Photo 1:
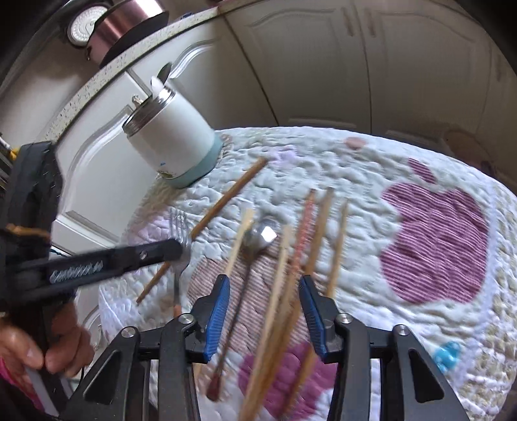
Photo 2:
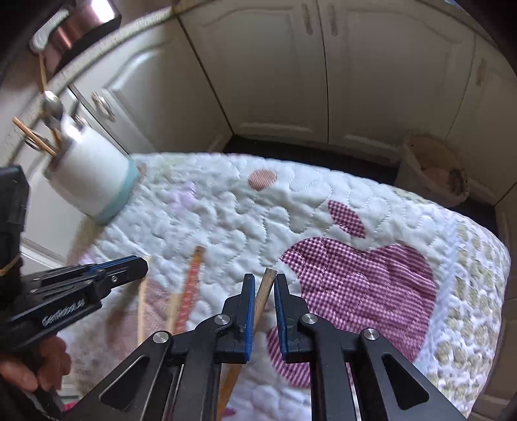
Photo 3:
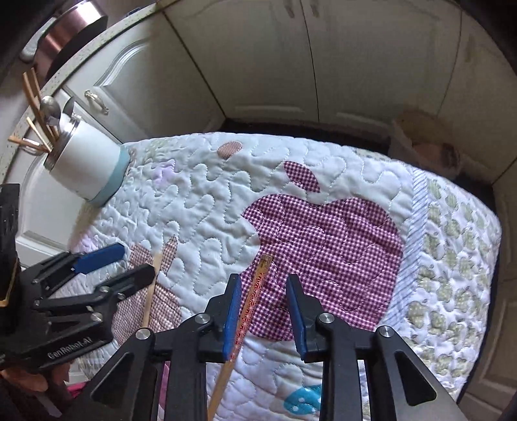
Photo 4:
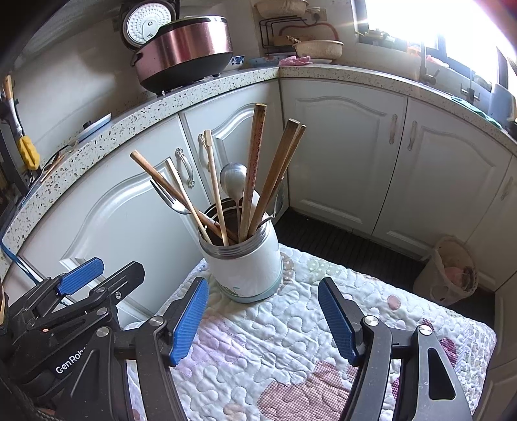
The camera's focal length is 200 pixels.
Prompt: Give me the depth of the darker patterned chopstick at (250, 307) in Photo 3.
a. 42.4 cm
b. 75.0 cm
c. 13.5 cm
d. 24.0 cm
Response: c.

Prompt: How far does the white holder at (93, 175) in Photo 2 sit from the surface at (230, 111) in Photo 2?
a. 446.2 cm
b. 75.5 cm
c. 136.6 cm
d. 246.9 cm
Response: b.

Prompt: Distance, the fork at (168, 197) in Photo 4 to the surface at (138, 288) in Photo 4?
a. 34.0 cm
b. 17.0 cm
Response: a.

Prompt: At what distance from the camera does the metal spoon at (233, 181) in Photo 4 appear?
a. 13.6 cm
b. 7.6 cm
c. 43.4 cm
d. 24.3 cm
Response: d.

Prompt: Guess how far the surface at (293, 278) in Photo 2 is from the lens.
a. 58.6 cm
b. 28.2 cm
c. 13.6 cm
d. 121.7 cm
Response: c.

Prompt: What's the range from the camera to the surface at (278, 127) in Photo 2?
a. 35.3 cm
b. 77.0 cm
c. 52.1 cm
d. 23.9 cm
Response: b.

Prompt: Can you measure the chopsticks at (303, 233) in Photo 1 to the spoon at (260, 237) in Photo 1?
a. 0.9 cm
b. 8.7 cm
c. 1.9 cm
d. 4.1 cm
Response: d.

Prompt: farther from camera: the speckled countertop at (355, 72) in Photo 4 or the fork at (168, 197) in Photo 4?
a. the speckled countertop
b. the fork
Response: a.

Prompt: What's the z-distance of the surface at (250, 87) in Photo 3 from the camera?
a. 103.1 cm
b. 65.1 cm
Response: b.

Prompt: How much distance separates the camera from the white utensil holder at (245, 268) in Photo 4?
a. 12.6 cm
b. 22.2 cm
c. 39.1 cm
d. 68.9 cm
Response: b.

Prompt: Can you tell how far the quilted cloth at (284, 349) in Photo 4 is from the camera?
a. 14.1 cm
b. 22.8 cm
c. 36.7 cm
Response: b.

